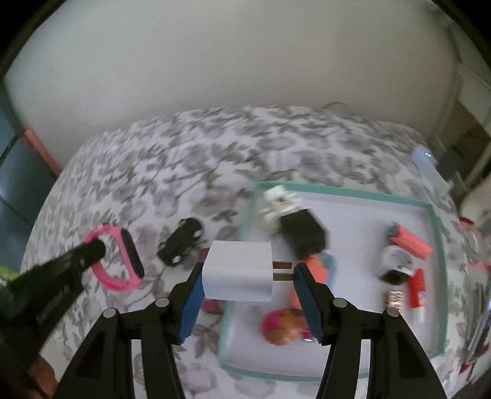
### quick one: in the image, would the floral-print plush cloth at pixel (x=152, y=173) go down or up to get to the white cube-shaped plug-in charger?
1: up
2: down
2

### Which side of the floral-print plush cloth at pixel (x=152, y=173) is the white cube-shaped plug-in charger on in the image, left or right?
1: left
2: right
2

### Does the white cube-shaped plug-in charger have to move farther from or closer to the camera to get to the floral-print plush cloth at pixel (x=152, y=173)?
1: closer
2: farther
2

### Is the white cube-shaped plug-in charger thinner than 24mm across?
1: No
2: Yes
1

